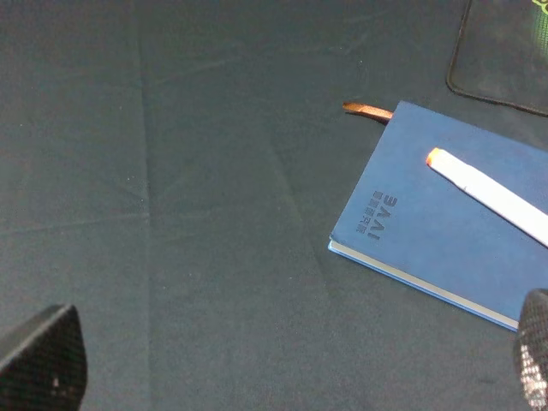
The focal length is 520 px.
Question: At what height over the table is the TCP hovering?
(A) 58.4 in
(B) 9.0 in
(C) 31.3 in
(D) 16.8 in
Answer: B

